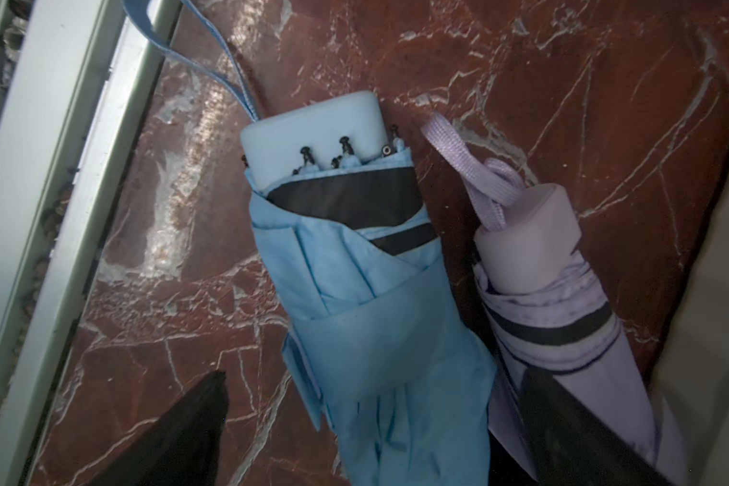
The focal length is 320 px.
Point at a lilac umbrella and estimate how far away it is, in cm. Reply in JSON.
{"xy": [551, 308], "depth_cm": 12.2}
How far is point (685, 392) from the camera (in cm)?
16.7
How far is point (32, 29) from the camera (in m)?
0.122
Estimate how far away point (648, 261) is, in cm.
18.0
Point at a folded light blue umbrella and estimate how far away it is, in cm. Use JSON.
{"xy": [372, 317], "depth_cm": 11.2}
